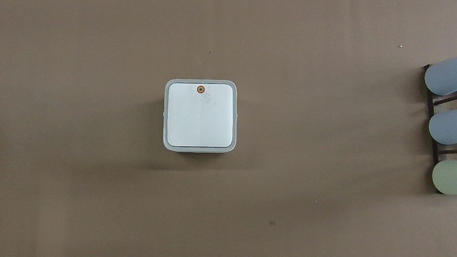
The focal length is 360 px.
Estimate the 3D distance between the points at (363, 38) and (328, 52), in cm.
9.9
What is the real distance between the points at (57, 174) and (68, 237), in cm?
14.6
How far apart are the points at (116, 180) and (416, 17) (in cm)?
85.0
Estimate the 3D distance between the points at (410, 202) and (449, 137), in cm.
17.3
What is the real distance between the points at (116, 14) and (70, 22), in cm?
11.5
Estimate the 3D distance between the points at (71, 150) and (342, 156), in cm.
64.6
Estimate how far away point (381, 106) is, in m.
0.888
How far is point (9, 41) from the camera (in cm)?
89.8
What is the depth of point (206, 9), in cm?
92.6
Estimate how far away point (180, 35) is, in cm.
91.2
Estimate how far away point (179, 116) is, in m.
0.756
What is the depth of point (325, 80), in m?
0.896
